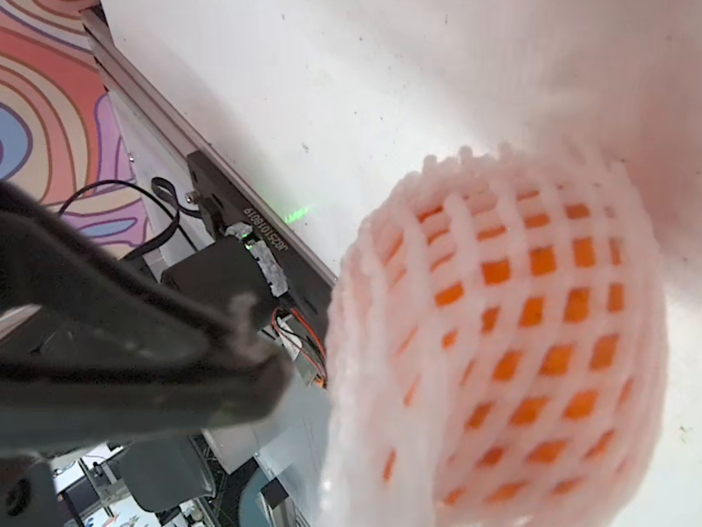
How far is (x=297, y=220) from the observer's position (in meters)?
0.344

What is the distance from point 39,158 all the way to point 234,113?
343 mm

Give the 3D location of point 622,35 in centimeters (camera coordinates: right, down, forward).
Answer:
(6.3, -5.0, 12.9)

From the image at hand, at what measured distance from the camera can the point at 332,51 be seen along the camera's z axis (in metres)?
0.232

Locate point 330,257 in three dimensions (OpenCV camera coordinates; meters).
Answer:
(-0.011, -0.004, 0.335)

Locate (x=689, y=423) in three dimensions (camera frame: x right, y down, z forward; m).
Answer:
(0.100, 0.044, 0.169)

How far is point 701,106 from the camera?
0.122 metres

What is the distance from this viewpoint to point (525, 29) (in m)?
0.151

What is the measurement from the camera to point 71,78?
0.572m

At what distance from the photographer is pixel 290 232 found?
36.5cm

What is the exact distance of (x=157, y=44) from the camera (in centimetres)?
40.9

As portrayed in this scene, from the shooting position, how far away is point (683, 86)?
0.404 ft

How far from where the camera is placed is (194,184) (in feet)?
1.478
